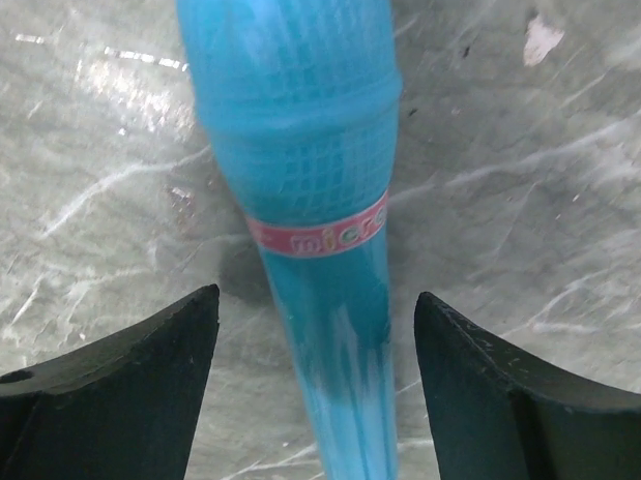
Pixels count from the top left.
point-to-point distance the surface at (262,43)–the surface at (291,210): 1.3 inches
point-to-point distance the surface at (362,385)–the surface at (384,428): 1.2 inches
point-to-point distance the surface at (637,116)–the surface at (293,261): 4.3 inches
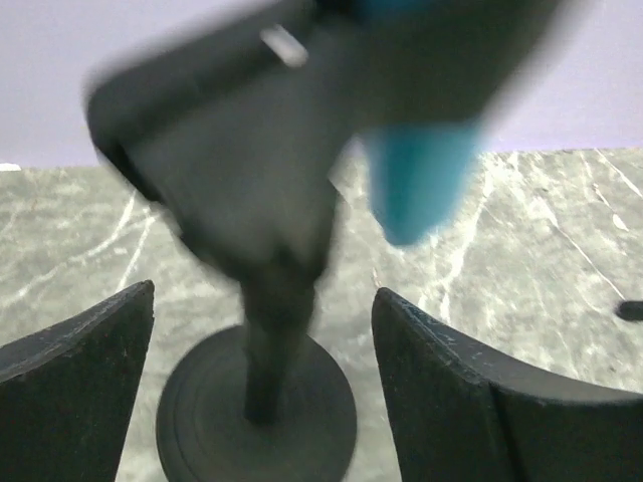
point-to-point distance the surface at (200,98)–the surface at (177,193): 0.6 inches
point-to-point distance the surface at (106,278)–the surface at (225,331): 3.7 inches
point-to-point distance the surface at (24,190)–the surface at (632,271): 18.5 inches
